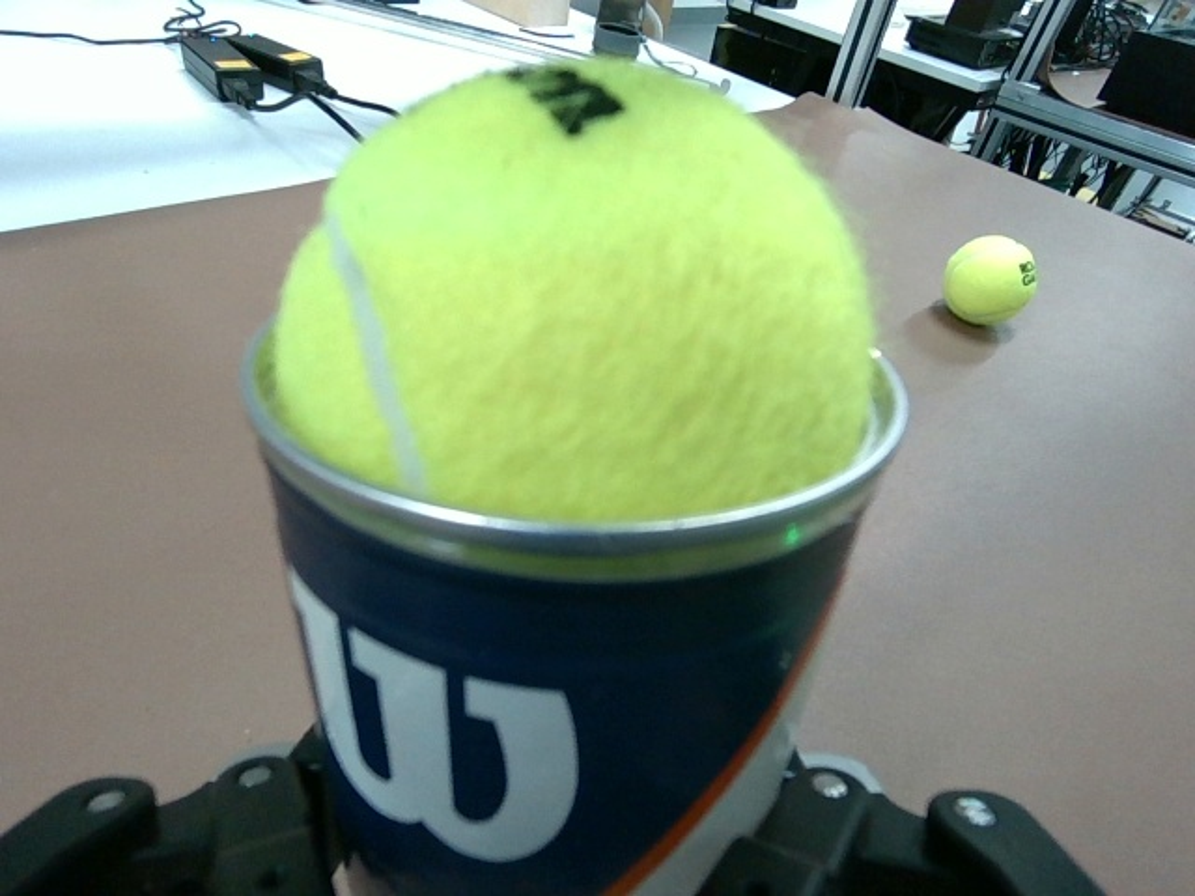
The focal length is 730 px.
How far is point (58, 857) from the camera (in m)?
0.091
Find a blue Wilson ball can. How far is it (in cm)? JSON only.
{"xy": [557, 704], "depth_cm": 7.2}
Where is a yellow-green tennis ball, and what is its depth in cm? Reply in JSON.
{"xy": [990, 280], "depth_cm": 54.7}
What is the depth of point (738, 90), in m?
1.031
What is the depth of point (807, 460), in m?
0.073
